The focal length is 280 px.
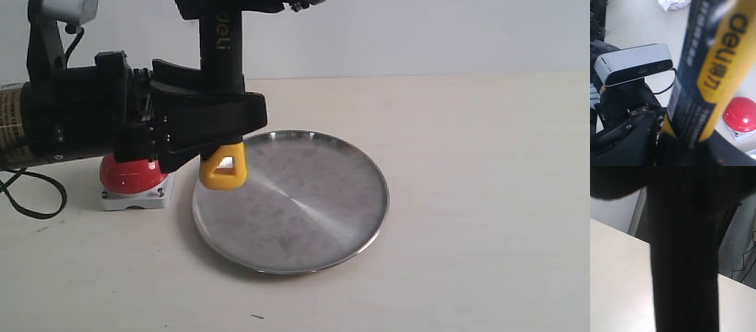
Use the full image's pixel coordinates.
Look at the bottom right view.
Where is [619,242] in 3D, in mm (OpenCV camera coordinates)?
(-163, -20, 843)

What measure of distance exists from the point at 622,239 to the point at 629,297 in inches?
12.29

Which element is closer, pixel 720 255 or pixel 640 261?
pixel 640 261

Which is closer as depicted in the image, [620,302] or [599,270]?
[620,302]

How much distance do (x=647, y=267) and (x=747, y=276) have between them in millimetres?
914

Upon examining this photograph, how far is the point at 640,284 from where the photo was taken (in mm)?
656

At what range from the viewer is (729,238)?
1920 millimetres

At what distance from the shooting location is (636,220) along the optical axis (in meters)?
1.32

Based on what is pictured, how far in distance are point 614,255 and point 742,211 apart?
1.32 metres

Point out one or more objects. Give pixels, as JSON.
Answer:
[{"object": "black hammer handle", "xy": [684, 303]}]

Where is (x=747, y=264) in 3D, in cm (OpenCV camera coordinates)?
(39.9, 8.2, 149.2)

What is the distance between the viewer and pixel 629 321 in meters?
0.52

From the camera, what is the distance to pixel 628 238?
2.938ft

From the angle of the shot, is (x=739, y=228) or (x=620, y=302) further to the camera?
(x=739, y=228)

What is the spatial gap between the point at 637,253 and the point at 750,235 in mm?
1081

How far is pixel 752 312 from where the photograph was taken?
2.309 ft

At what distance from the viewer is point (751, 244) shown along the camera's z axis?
150.3 cm

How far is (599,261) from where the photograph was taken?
0.69m
